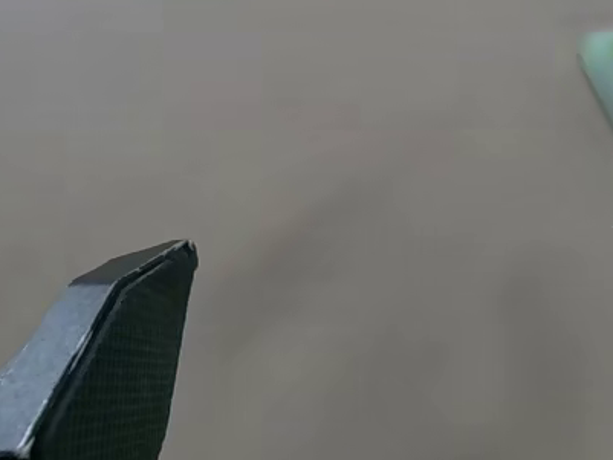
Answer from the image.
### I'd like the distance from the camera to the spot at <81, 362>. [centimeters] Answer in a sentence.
The photo places the spot at <81, 362> at a depth of 6.6cm.

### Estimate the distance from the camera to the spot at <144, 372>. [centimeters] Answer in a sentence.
From the lens, the spot at <144, 372> is about 8.1cm away.

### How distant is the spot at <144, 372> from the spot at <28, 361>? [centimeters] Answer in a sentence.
Measured in 3D, the distance from the spot at <28, 361> to the spot at <144, 372> is 1.8cm.

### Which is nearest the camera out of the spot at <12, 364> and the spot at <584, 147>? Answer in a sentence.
Of the spot at <12, 364> and the spot at <584, 147>, the shallower in depth is the spot at <12, 364>.

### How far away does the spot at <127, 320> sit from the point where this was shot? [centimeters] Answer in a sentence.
From the viewpoint of this photo, the spot at <127, 320> is 7.7cm away.

